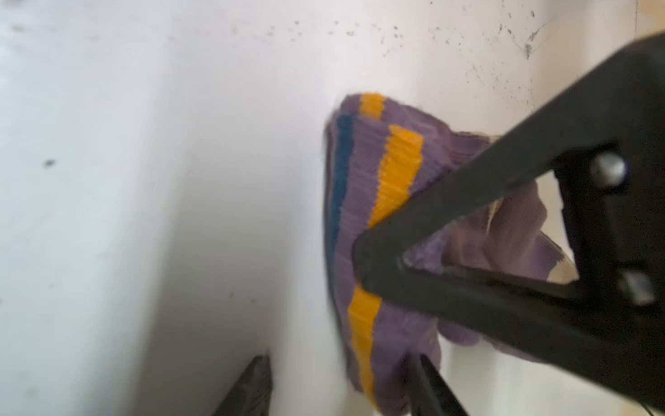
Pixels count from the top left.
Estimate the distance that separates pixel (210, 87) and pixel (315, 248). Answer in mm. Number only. 60
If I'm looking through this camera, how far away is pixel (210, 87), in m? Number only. 0.086
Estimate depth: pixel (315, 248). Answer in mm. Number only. 112
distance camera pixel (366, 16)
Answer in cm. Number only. 12.1
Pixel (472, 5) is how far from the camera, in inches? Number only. 6.8
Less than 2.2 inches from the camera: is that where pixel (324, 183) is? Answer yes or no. No.
